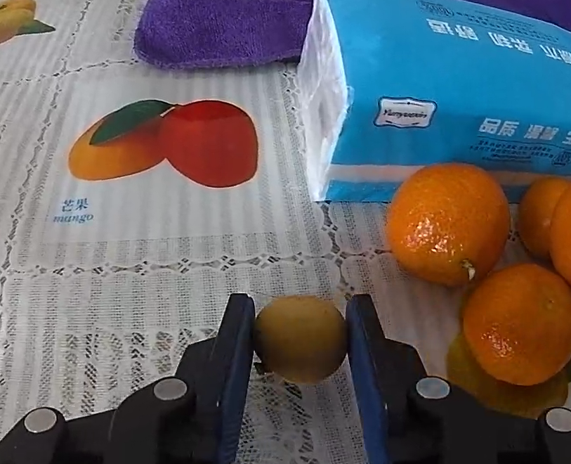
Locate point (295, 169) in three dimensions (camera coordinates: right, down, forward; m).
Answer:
(0.004, -0.026, 0.176)

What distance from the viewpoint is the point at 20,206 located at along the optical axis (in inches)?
5.88

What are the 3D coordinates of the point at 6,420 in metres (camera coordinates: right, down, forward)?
(-0.087, 0.061, 0.105)

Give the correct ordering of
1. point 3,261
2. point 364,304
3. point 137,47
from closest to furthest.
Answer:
point 364,304 → point 3,261 → point 137,47

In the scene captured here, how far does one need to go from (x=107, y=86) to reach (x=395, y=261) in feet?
0.518

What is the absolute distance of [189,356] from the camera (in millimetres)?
91

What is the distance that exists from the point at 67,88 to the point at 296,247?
0.142 meters

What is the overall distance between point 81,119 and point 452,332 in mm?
180

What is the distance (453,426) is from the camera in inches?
2.60

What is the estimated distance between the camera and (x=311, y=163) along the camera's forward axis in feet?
0.541

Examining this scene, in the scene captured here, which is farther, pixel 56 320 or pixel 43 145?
pixel 43 145

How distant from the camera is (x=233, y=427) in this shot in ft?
0.261

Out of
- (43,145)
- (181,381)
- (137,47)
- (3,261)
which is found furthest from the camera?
(137,47)

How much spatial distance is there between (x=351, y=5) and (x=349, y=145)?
59 millimetres

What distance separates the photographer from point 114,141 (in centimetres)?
17.3

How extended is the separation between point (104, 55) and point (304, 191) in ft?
0.451

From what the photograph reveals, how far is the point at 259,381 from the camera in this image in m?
0.126

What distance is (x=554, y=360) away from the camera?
0.112 metres

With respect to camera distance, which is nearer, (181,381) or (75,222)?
(181,381)

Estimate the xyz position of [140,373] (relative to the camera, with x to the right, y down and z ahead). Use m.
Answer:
(-0.045, 0.044, 0.123)

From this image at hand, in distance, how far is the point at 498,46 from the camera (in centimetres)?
14.3

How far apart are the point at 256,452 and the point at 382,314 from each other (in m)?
0.063

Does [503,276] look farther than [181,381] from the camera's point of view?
Yes
